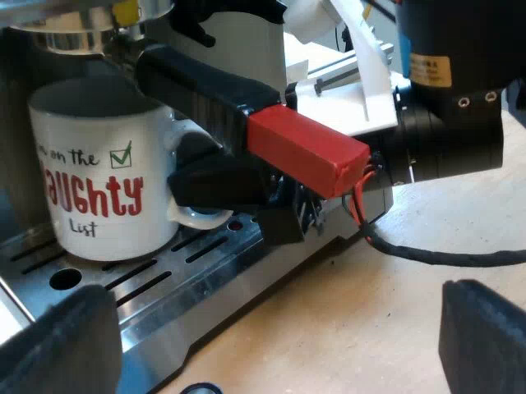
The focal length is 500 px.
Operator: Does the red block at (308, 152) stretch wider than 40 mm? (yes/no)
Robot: No
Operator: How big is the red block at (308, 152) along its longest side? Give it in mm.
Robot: 50
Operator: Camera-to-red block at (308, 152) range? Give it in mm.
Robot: 179
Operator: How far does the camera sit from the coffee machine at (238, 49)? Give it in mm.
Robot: 392
